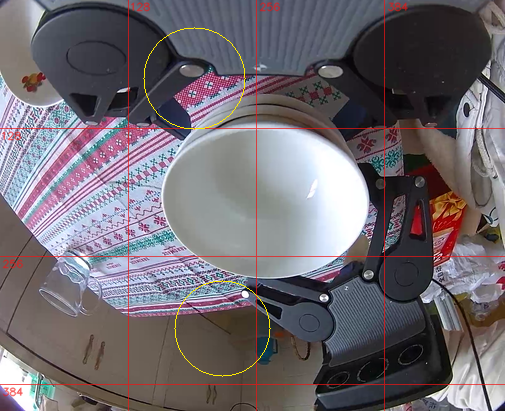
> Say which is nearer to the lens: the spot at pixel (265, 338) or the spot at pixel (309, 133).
The spot at pixel (309, 133)
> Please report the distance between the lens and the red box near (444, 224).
Roughly 43.0 centimetres
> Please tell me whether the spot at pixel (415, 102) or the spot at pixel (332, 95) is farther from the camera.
The spot at pixel (332, 95)
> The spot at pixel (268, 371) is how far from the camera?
Roughly 138.8 centimetres
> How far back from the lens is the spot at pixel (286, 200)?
Roughly 14.8 centimetres
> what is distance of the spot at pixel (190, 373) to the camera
Roughly 103.0 centimetres
